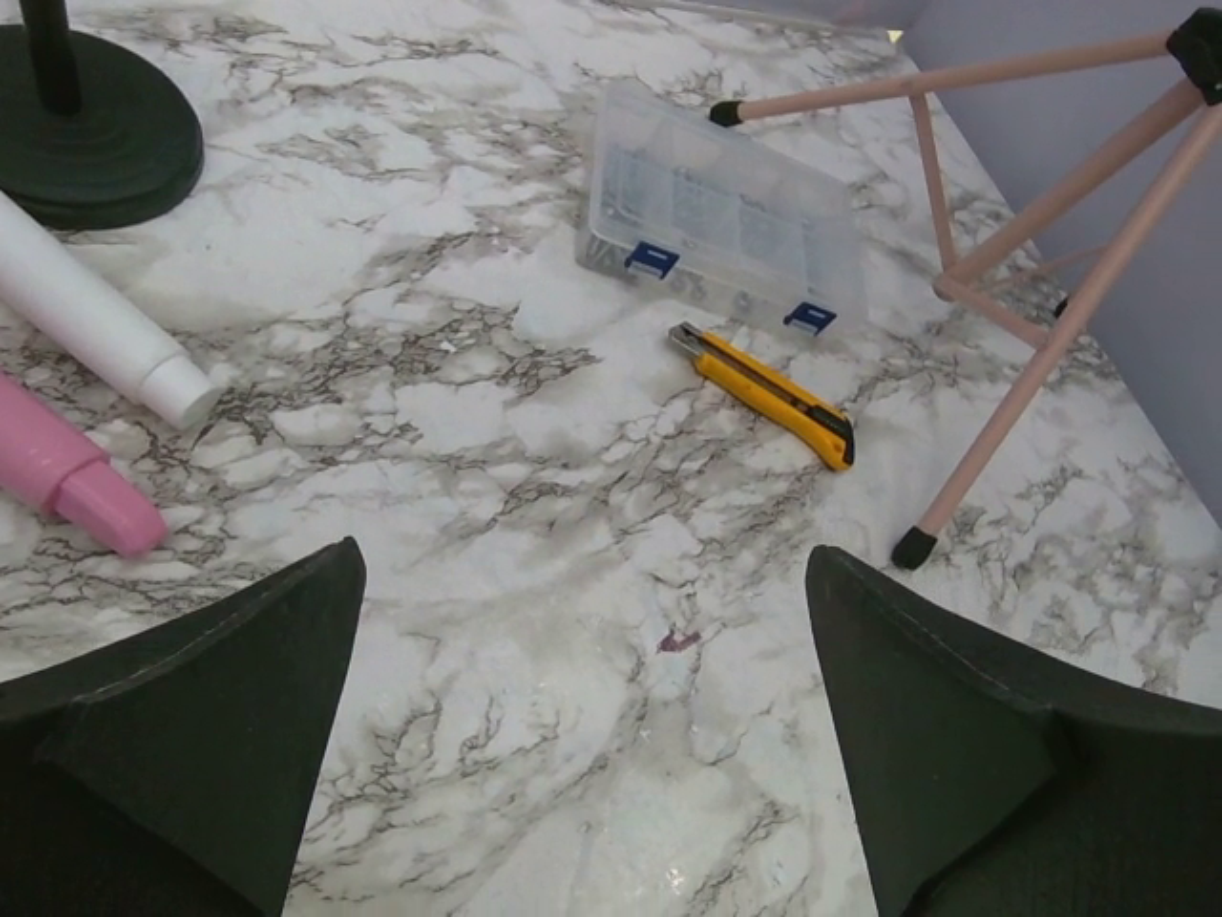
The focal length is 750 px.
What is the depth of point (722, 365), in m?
0.47
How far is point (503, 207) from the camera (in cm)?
46.7
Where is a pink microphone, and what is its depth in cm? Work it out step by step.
Location: (52, 467)
Edge pixels: (41, 510), (92, 443)
Span in pixels = √((92 − 41)² + (510 − 443)²) = 84 px
True span ≈ 3.0 cm
Depth = focal length × true span / span in pixels = 750 × 3.0 / 84 = 26.8 cm
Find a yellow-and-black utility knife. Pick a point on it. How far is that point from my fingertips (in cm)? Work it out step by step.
Where the fingertips would meet: pixel (583, 563), depth ≈ 14.9 cm
Yellow-and-black utility knife: pixel (825, 428), depth ≈ 48.1 cm
Forward = object depth − fingertip depth = 48.1 − 14.9 = 33.2 cm
Right of the fingertips ≈ 14.1 cm
Down from the fingertips ≈ -4.4 cm
Straight-line distance = √(forward² + right² + down²) = √(33.2² + 14.1² + (-4.4)²) = 36.3 cm
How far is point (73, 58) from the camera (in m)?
0.33
